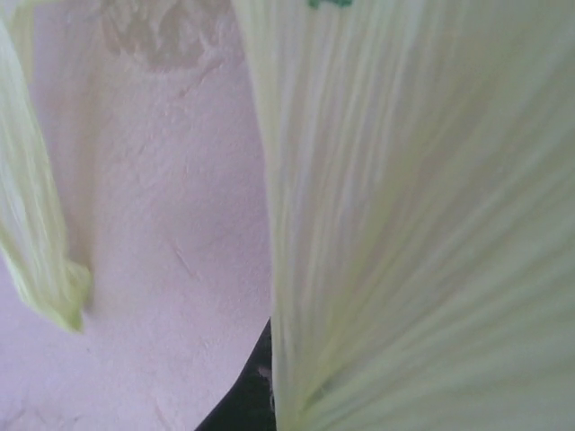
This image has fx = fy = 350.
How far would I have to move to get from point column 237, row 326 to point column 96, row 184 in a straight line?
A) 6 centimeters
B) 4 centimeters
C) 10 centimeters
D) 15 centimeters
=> C
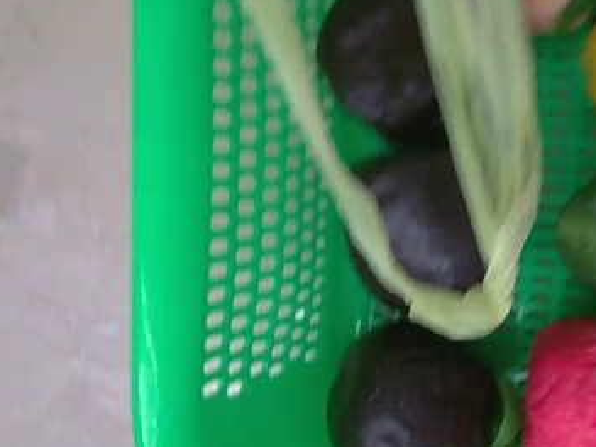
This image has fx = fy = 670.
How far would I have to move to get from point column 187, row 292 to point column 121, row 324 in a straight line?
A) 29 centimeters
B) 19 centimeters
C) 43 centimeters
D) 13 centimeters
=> D
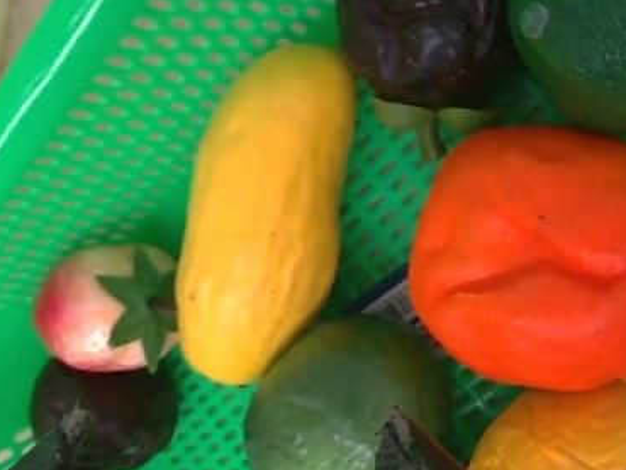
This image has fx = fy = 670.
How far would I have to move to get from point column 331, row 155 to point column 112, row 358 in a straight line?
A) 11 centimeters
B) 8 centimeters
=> A
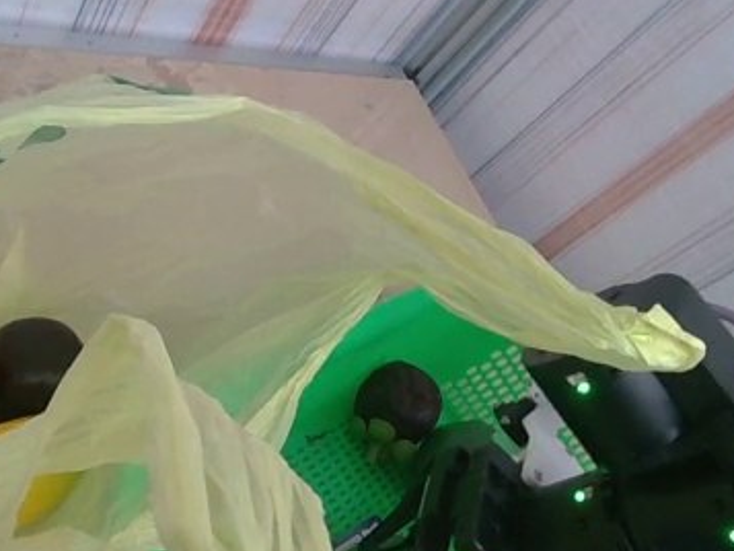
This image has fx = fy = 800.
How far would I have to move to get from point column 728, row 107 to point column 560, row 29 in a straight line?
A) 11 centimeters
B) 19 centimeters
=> B
